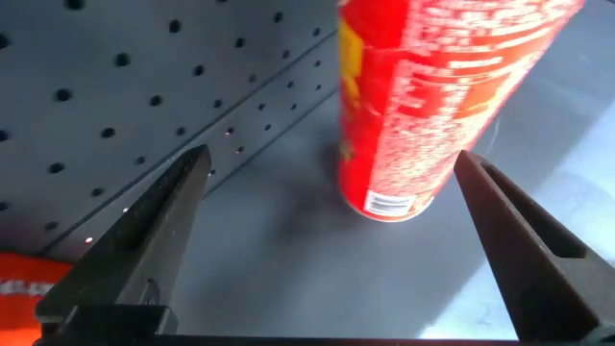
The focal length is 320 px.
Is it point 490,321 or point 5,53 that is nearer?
point 5,53

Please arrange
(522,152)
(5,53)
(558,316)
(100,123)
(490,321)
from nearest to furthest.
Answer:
(558,316) → (5,53) → (100,123) → (490,321) → (522,152)

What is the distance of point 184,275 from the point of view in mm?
199

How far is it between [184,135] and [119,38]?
6.2 cm

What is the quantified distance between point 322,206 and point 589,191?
0.590 ft

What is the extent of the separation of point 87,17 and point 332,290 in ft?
0.57

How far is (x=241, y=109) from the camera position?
0.618 ft

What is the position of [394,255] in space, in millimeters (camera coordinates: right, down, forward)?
(53, 49, 199)

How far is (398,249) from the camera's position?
200 millimetres

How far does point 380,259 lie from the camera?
0.650 feet

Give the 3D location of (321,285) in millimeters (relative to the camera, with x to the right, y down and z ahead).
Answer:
(7, 67, 193)

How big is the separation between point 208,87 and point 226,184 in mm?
82

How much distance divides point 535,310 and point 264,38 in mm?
159

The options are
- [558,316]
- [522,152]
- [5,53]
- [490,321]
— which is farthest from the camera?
[522,152]

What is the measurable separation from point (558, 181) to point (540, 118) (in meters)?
0.05

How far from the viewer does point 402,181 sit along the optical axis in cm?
14.8

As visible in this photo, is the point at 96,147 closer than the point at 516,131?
Yes

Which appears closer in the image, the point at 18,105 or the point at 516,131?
the point at 18,105

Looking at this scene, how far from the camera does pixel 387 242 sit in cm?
20.2

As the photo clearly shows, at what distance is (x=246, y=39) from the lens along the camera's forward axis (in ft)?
0.52

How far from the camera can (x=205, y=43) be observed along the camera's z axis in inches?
5.65

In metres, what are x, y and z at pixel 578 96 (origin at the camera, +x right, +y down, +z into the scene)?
(0.211, -0.063, 0.248)

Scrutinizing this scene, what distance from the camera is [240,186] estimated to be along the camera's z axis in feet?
0.73
